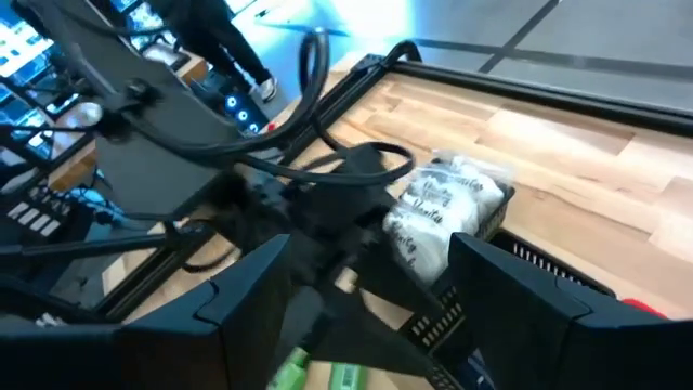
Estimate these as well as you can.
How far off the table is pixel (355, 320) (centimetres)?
Roughly 18.8 cm.

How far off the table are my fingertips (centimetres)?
Roughly 28.5 cm.

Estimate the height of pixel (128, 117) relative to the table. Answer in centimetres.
Roughly 32.6 cm.

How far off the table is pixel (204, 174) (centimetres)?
Roughly 29.3 cm.

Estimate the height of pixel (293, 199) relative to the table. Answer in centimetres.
Roughly 22.6 cm.

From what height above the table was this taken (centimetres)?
Roughly 37.5 cm.

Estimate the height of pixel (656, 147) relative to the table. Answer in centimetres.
Roughly 0.0 cm.

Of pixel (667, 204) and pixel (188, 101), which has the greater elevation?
Pixel (188, 101).

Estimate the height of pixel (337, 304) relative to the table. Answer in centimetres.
Roughly 20.7 cm.

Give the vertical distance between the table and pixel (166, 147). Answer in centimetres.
Roughly 31.0 cm.

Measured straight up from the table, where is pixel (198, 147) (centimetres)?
Roughly 30.4 cm.

